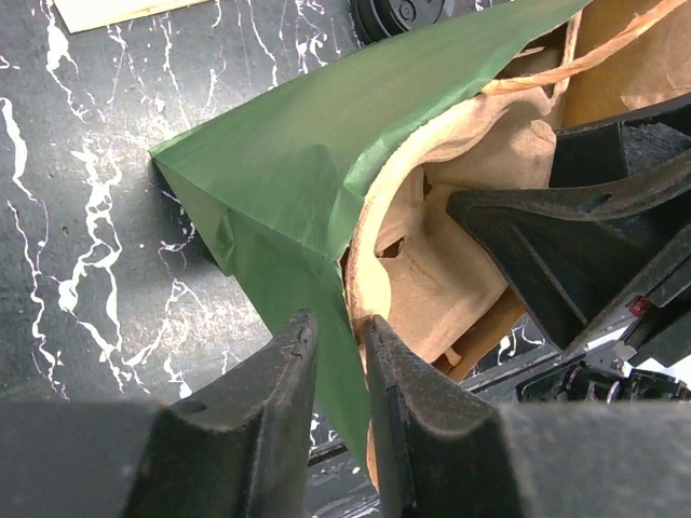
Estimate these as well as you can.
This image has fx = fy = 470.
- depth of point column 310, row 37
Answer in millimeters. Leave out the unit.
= 383
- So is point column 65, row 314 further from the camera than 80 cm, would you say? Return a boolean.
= False
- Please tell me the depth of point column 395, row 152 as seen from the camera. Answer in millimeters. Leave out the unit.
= 128
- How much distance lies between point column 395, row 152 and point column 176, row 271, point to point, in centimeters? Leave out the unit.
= 26.4
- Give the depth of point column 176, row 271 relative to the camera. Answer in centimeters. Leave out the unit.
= 34.8
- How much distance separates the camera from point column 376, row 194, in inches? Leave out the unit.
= 4.9
